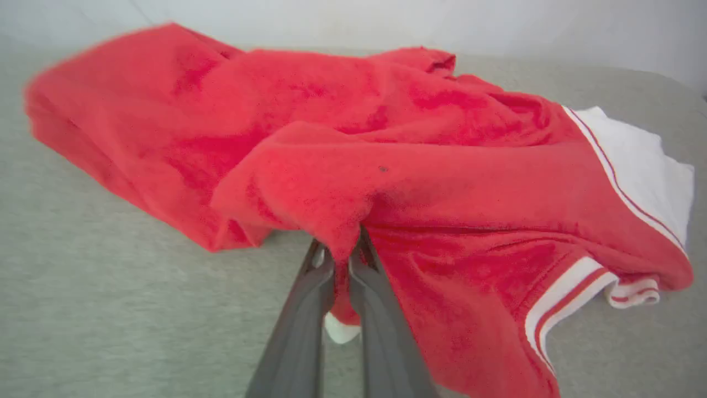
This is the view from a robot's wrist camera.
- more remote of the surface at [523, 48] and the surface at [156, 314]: the surface at [523, 48]
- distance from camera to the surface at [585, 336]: 0.157 m
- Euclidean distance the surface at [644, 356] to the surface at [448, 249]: 0.156 m
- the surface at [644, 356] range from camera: 0.160 m
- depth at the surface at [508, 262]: 0.151 m
